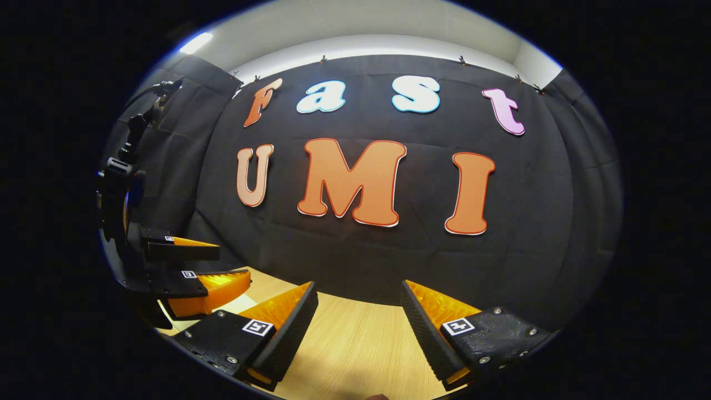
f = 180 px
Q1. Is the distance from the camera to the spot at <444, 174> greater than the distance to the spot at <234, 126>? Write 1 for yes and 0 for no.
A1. 0

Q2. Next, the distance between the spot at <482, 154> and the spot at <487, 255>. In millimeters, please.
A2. approx. 409 millimetres

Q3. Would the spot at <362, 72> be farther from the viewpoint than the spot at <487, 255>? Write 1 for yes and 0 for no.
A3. 1

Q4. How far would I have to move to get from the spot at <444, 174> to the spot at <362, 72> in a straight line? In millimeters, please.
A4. approx. 633 millimetres

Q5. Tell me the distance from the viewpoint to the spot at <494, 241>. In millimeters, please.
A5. approx. 489 millimetres

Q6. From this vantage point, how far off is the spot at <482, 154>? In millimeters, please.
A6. approx. 495 millimetres

